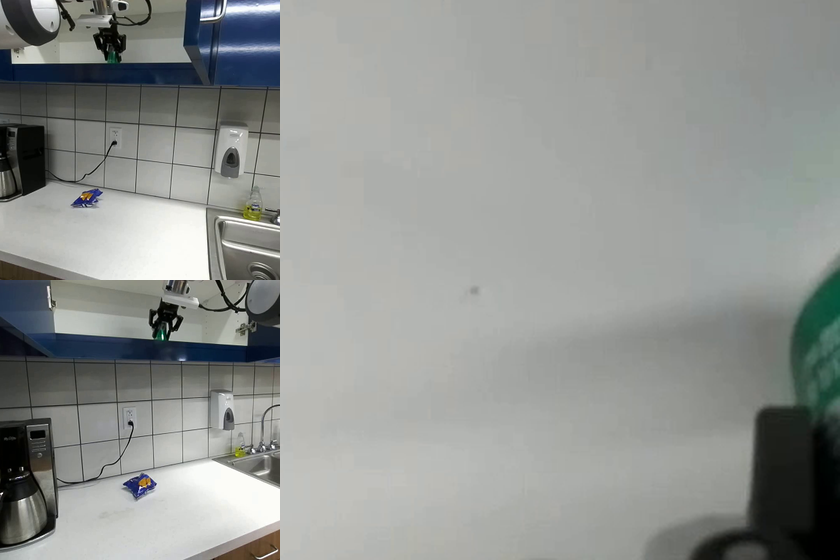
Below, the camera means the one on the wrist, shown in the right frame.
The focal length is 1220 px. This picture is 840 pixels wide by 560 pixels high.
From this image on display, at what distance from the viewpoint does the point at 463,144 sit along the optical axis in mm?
157

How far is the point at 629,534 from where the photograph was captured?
22.2 cm

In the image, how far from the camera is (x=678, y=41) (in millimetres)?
145

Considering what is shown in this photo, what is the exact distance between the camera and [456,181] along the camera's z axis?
6.34 inches

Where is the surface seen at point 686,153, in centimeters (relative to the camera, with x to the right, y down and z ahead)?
(1.6, -1.6, 15.7)

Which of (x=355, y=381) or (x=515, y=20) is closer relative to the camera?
(x=515, y=20)

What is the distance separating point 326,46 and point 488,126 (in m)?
0.020

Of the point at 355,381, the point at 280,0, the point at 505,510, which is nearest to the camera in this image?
the point at 280,0

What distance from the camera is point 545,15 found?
0.468 feet

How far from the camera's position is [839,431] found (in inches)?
5.93

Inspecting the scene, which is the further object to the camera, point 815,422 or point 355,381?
point 355,381

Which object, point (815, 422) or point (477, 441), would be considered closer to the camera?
point (815, 422)

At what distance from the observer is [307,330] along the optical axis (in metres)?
0.182

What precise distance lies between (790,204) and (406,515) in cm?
9.3

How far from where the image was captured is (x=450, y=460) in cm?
20.5

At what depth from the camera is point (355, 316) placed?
180 millimetres

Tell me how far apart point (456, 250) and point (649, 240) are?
0.026 meters

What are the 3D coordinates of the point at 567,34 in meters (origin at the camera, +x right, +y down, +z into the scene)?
(0.001, -0.028, 0.144)

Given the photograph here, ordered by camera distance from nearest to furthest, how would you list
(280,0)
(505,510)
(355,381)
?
(280,0) < (355,381) < (505,510)

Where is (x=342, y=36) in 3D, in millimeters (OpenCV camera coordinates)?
(-23, -27, 145)

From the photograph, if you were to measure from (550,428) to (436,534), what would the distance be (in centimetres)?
3.6

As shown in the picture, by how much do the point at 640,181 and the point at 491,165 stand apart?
0.019 metres
